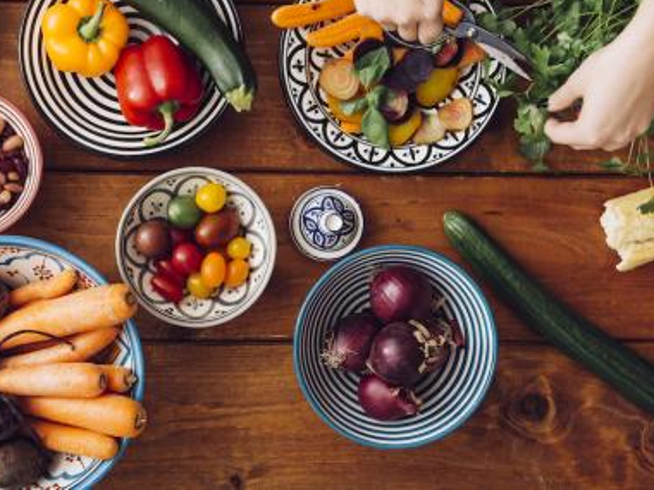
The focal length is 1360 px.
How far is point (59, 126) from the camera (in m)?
1.24
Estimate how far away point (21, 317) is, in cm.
120.3
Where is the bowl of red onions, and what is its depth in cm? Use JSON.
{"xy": [394, 346], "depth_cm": 120.4}
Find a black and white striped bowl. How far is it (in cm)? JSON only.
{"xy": [98, 95], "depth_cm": 126.3}
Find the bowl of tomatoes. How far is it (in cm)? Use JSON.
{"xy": [197, 246], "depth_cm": 124.5}
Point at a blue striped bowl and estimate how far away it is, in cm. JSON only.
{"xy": [432, 389], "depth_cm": 125.5}
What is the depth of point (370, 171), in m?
1.26
